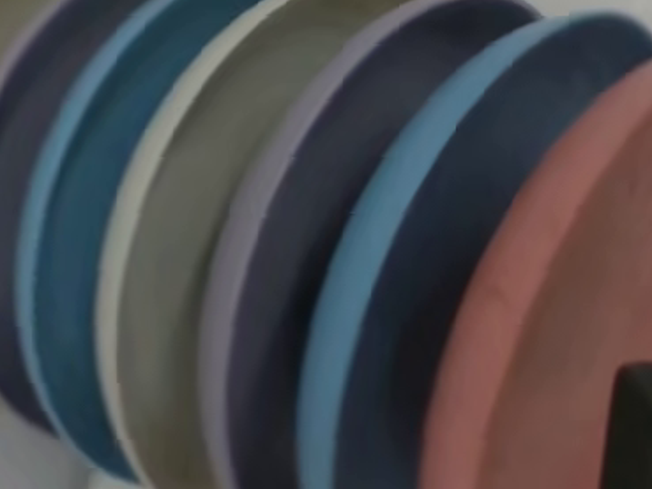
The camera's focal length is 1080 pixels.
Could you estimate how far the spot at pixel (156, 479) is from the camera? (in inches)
12.7 in.
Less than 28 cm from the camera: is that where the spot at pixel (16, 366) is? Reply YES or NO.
NO.
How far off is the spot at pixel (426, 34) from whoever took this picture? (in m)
0.297 m.
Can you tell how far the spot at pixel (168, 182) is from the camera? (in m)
0.293 m.
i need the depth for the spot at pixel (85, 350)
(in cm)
32.0 cm.
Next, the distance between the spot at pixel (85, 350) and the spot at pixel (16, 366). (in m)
0.039 m.
